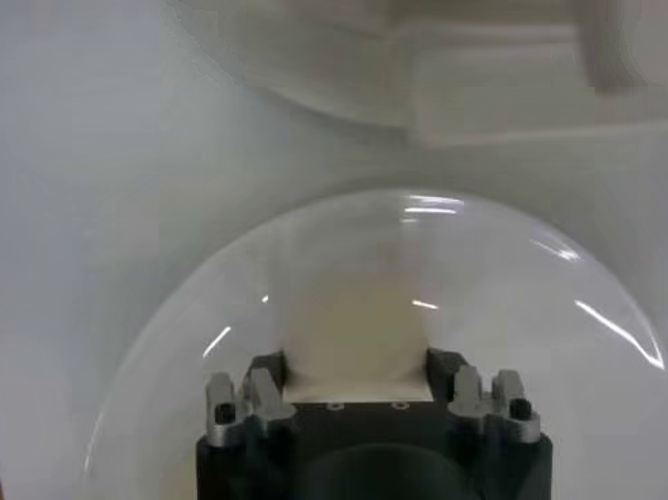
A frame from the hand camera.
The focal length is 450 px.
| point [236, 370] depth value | 23.3 centimetres |
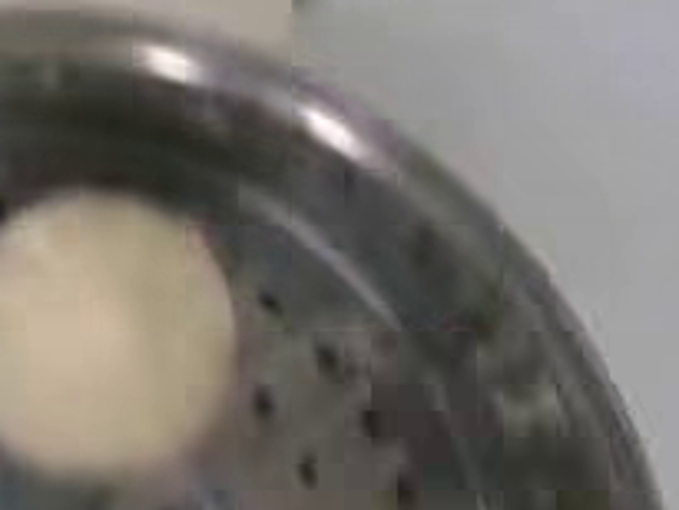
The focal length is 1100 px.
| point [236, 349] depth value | 32.2 centimetres |
